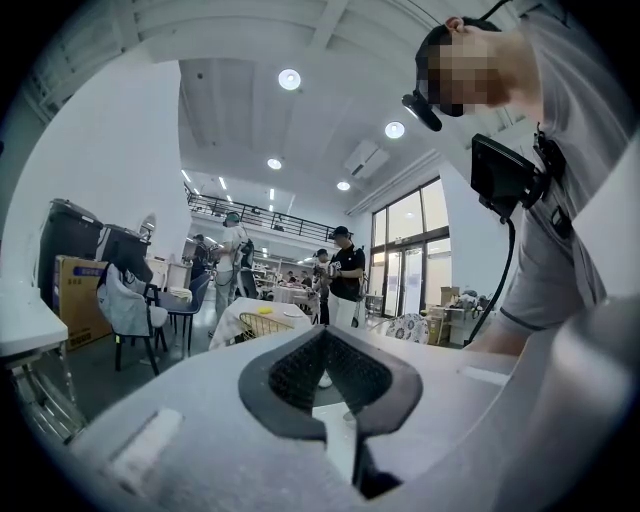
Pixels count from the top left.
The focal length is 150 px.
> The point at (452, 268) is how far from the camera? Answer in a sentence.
The depth is 2.81 m.
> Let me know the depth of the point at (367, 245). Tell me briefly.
About 6.27 m from the camera.
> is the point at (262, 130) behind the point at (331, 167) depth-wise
nope
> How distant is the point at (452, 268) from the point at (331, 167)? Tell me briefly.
About 5.43 m apart.
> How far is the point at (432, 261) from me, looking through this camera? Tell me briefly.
Roughly 3.71 m from the viewpoint.
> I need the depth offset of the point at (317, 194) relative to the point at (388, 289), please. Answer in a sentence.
The point at (317, 194) sits 1.78 m further back.
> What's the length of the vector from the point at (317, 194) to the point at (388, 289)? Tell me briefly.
roughly 5.08 m
